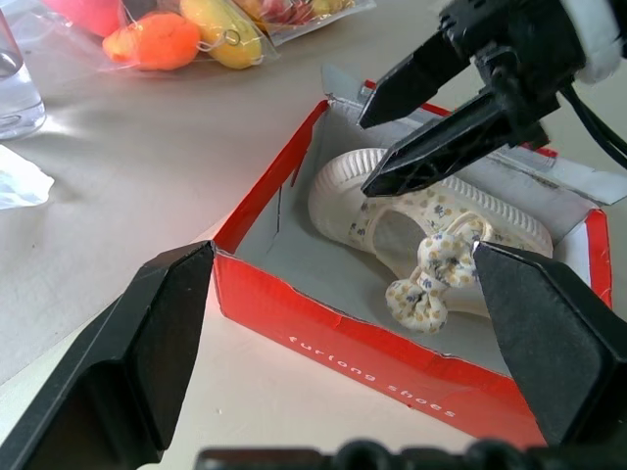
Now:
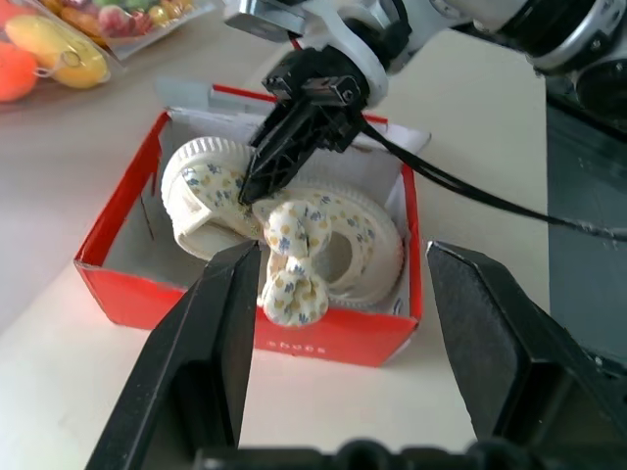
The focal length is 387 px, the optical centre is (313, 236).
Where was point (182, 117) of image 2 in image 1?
[342, 108]
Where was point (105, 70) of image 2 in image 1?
[259, 54]
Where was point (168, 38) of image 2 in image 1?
[323, 32]
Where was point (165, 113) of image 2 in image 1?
[325, 100]
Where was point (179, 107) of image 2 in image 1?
[341, 97]
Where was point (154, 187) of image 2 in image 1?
[295, 178]
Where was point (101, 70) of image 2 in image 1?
[256, 53]
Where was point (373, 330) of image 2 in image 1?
hidden
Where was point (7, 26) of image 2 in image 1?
[184, 1]
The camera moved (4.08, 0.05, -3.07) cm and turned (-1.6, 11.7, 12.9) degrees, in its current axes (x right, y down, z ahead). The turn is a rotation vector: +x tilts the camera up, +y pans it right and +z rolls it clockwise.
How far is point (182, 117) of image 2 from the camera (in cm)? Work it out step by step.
Same point in image 1: (342, 108)
Lens distortion: small
Without the rotation = (342, 108) rotated by (1.6, -11.7, -12.9) degrees = (232, 100)
Parallax in x = 232 - 182 = 50 px
Pixels from centre = 232 - 313 = -81 px
Depth = (focal length * move right - pixels from centre * move ahead) / parallax = (387 * 4.08 - (-81) * (-3.07)) / 50 = (1578.96 - 248.67) / 50 = 1330.29 / 50 = 26.6 cm
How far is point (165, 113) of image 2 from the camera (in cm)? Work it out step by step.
Same point in image 1: (325, 100)
Lens distortion: small
Without the rotation = (325, 100) rotated by (1.6, -11.7, -12.9) degrees = (212, 94)
Parallax in x = 212 - 165 = 47 px
Pixels from centre = 212 - 313 = -101 px
Depth = (focal length * move right - pixels from centre * move ahead) / parallax = (387 * 4.08 - (-101) * (-3.07)) / 47 = (1578.96 - 310.07) / 47 = 1268.89 / 47 = 27.0 cm
